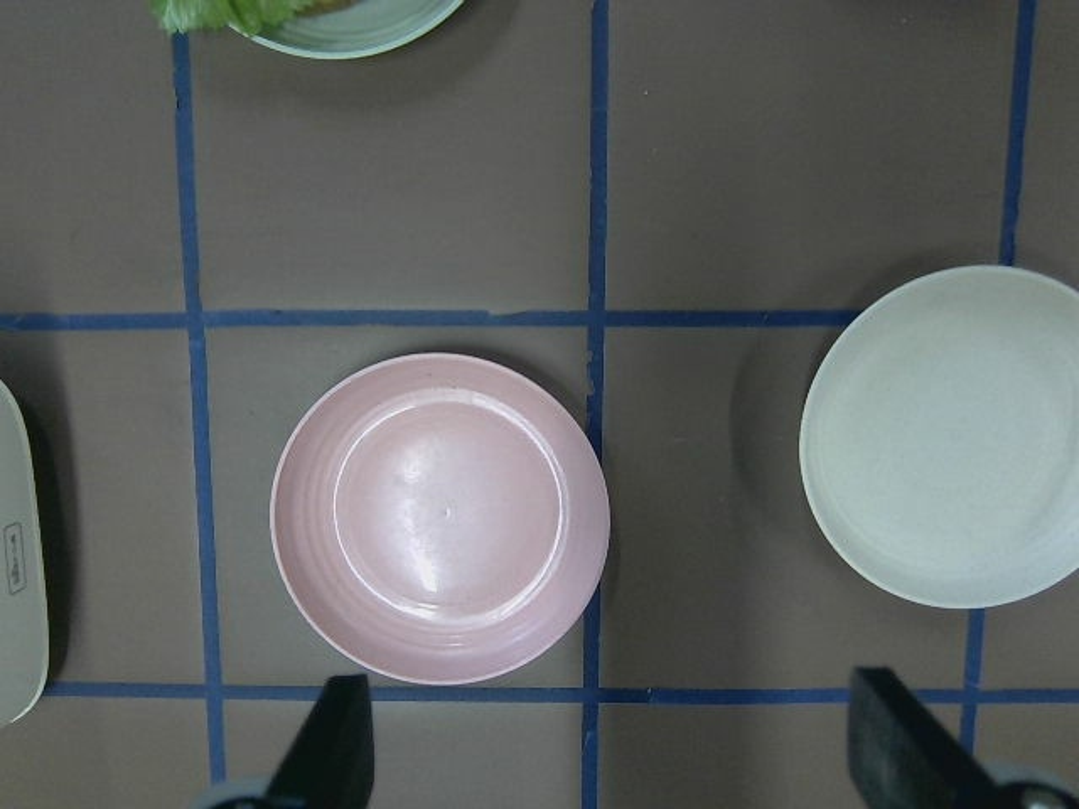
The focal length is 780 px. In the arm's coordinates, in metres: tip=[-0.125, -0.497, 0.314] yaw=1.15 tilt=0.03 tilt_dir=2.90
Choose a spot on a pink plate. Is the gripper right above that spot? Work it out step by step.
Pink plate: at (440, 514)
Spot straight below the gripper: (571, 458)
Error right in the picture ≈ -0.083 m
Error up in the picture ≈ -0.036 m
Picture right, in the arm's axes = (cos(yaw), sin(yaw)) = (cos(1.15), sin(1.15)) = (0.408, 0.913)
Picture up, in the arm's axes = (-sin(yaw), cos(yaw)) = (-0.913, 0.408)
Move = error right * picture right + error up * picture up = -0.083 * (0.408, 0.913) + (-0.036) * (-0.913, 0.408) = (-0.001, -0.090) m
New position = tip + move = (-0.125, -0.497) + (-0.001, -0.090) = (-0.126, -0.587) m
Length of the move = sqrt((-0.001)^2 + (-0.090)^2) = 0.090 m
Lined up (within 0.02 m)? 0.090 >= 0.02, so no
